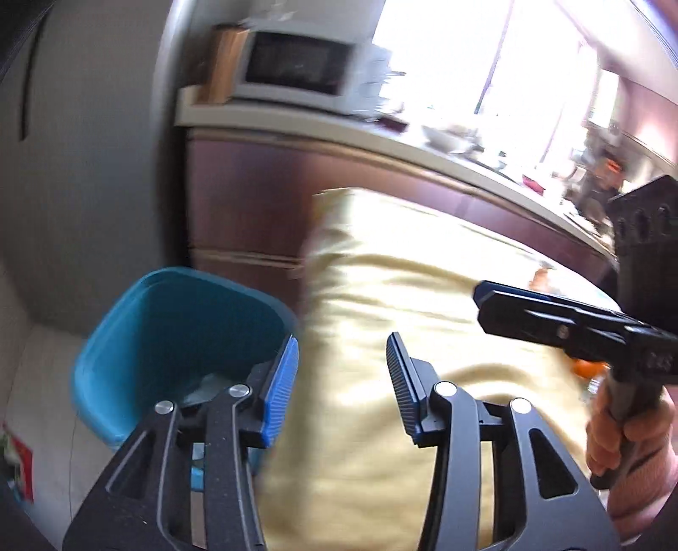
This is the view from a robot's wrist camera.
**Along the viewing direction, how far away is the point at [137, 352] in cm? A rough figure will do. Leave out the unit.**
22

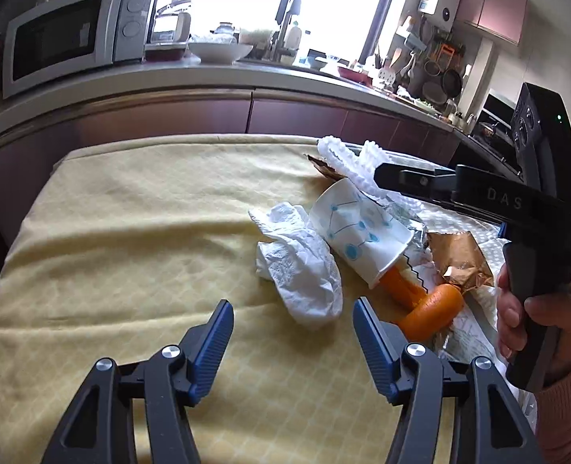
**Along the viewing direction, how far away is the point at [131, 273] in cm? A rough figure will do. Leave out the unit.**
14

